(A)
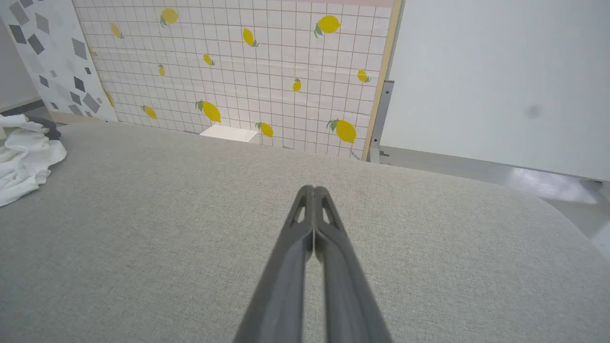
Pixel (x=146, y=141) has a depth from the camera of 18.1 inches.
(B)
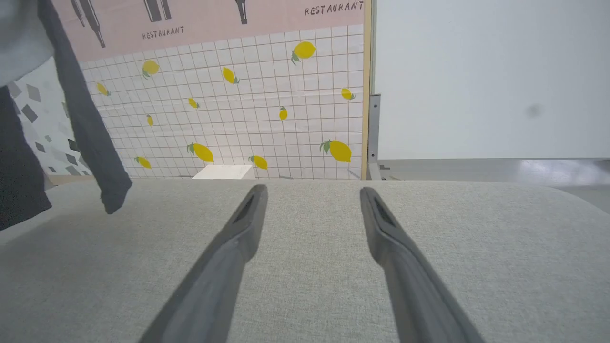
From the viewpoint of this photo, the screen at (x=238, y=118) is 36.0 inches away.
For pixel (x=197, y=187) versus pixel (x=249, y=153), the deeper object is pixel (x=249, y=153).
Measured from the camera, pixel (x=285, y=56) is 30.4 inches away.
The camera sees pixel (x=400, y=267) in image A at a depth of 9.6 inches.
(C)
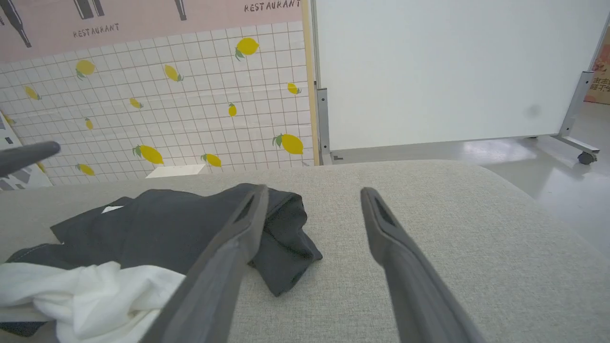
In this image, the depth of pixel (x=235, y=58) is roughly 30.9 inches.
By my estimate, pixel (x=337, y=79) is 39.0 inches from the camera.
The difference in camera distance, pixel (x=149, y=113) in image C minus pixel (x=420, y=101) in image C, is -5.3 inches.
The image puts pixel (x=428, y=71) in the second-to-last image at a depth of 34.5 inches.
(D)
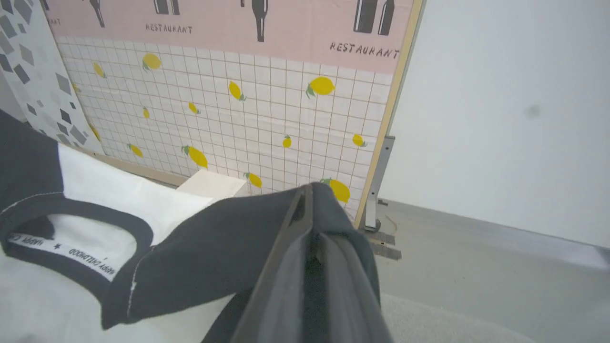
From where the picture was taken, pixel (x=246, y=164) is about 35.9 inches away.
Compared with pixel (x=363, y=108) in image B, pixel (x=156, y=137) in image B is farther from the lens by 9.3 inches.
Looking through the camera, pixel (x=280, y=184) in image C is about 15.1 inches away.
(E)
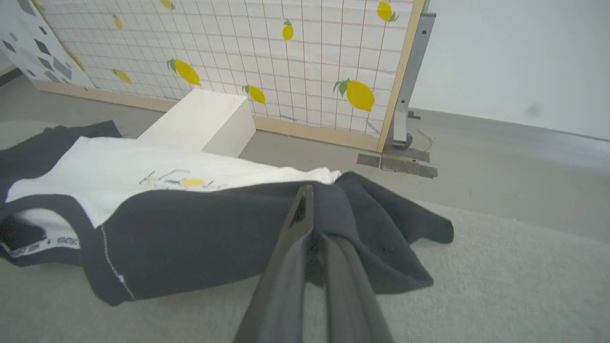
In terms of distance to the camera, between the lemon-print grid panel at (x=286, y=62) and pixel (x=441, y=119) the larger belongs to pixel (x=441, y=119).
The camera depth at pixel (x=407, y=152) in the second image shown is 41.1 inches.
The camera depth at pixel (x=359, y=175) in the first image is 15.5 inches.
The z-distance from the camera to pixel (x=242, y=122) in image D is 32.1 inches.
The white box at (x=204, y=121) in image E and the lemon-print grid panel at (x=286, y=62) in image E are 12.0 inches apart.
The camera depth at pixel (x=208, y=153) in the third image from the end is 38.1 inches.
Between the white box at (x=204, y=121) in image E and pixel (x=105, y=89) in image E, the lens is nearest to the white box at (x=204, y=121) in image E.
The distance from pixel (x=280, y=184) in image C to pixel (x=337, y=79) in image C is 29.5 inches.
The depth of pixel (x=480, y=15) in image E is 23.5 inches.
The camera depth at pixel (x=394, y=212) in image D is 41.8 inches.
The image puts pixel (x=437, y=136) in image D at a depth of 32.9 inches.
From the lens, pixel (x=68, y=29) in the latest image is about 32.3 inches away.
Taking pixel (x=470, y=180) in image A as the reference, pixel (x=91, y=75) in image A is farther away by 26.3 inches.
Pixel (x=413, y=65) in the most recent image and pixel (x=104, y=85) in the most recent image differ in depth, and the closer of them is pixel (x=413, y=65) in the most recent image.
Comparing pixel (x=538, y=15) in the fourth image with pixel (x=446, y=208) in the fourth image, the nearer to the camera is pixel (x=538, y=15) in the fourth image.
